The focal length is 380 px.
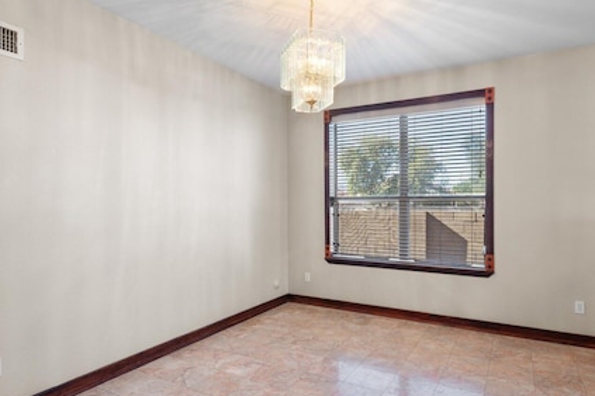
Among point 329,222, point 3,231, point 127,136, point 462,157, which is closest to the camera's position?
point 3,231

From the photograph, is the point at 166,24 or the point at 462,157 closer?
the point at 166,24

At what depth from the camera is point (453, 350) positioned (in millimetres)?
3273

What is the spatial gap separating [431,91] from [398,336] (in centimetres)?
257

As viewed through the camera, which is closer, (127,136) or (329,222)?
(127,136)

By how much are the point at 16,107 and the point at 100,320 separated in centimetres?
155

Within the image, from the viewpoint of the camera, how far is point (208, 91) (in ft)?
12.5

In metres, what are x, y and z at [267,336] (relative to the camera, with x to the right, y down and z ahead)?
(-0.28, 1.34, 3.69)

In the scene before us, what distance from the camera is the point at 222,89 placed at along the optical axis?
3.99 m

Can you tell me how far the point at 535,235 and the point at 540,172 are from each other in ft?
1.98

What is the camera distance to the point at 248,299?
169 inches

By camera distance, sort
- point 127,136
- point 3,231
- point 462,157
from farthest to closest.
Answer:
point 462,157, point 127,136, point 3,231

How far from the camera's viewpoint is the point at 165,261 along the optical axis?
3.33m

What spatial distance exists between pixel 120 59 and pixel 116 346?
7.23 feet

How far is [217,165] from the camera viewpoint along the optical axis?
3916 mm

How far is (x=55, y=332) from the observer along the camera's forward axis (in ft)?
8.36

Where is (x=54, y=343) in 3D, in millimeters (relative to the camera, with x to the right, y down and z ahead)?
(-1580, 949, 2534)

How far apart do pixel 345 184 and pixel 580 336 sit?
9.01 ft

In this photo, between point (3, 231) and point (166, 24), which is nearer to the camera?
point (3, 231)

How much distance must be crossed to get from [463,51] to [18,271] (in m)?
3.89

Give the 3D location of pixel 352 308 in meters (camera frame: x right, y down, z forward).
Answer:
(0.66, 1.31, 4.50)

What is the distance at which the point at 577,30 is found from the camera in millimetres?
3026

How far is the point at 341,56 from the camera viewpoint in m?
2.38
